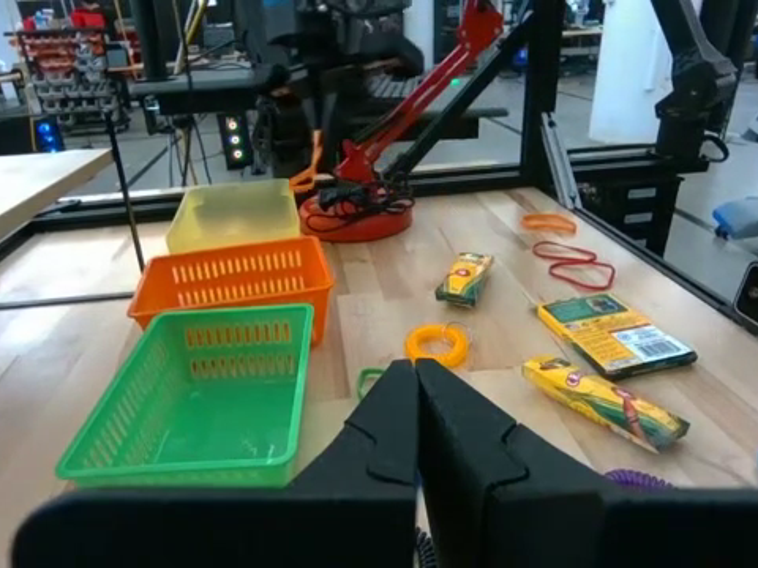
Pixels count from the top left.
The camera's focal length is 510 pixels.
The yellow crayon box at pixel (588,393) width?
2.6 cm
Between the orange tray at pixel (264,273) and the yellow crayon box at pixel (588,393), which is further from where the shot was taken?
the orange tray
